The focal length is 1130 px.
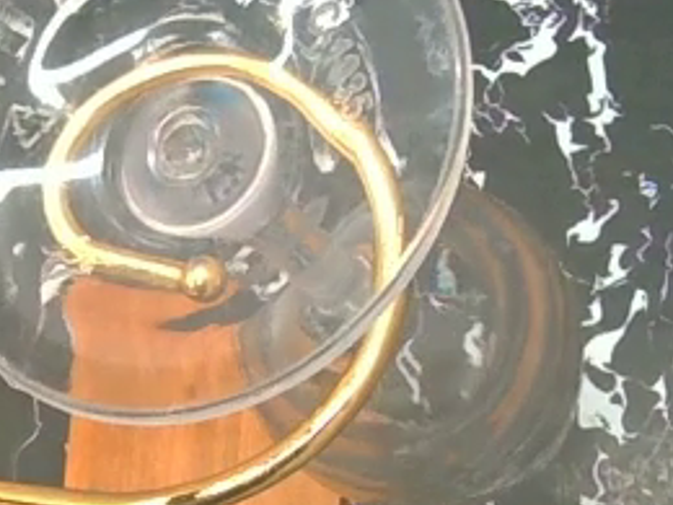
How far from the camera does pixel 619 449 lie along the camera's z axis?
445 millimetres

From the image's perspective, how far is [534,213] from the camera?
0.475 metres

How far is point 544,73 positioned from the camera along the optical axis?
0.490m

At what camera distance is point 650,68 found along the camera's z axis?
0.481 m

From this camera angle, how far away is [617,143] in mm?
476
